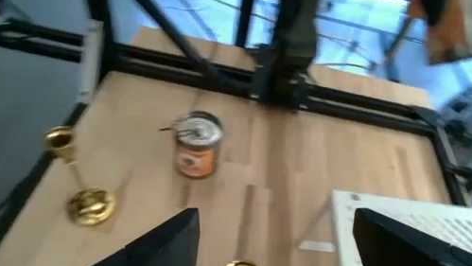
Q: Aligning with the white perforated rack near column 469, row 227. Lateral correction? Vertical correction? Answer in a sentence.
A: Go 25.4 centimeters right and 14.5 centimeters down.
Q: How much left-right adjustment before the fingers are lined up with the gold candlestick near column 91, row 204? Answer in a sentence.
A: My estimate is 25.1 centimeters left.
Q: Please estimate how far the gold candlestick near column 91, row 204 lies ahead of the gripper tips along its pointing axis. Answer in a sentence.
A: It's 30.4 centimeters.
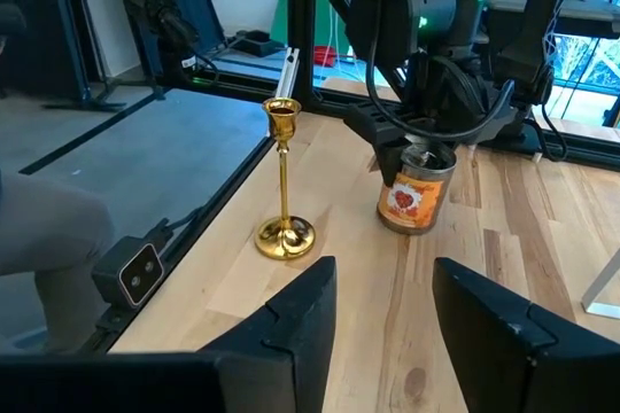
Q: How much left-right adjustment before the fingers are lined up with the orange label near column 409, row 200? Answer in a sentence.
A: My estimate is 4.8 centimeters right.
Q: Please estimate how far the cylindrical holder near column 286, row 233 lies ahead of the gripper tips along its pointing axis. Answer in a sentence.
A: It's 27.6 centimeters.
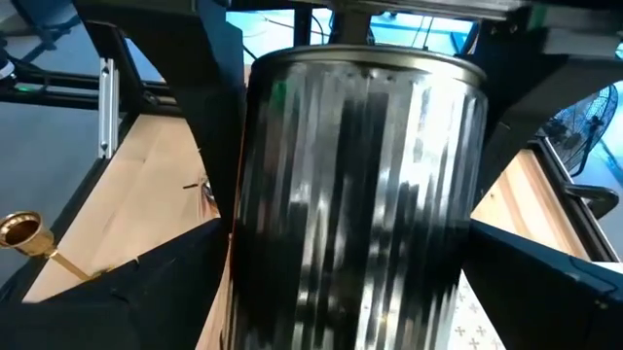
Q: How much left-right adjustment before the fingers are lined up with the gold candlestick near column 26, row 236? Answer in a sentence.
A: My estimate is 23.7 centimeters left.
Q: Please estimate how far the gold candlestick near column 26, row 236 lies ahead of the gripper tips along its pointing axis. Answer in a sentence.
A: It's 11.4 centimeters.
